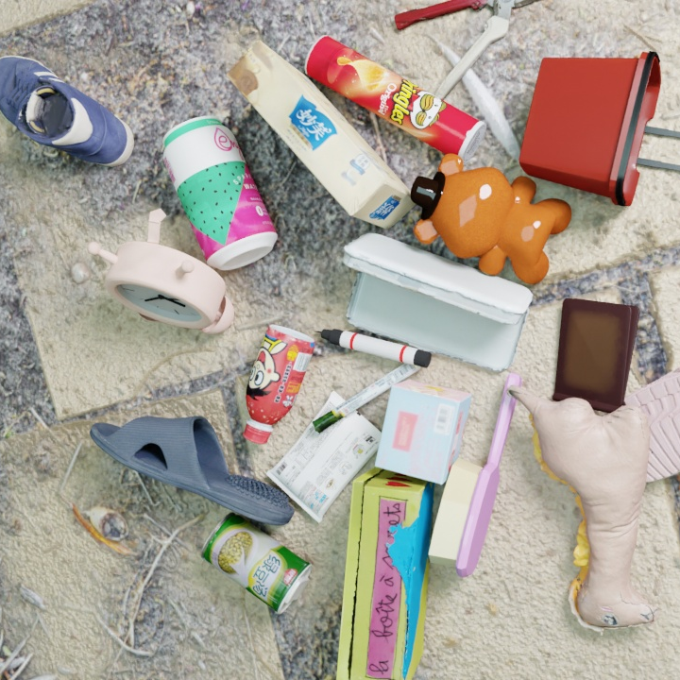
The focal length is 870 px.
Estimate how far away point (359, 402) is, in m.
0.992
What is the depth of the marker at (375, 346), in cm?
100.4
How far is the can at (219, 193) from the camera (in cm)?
101.7
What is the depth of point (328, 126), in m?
0.919
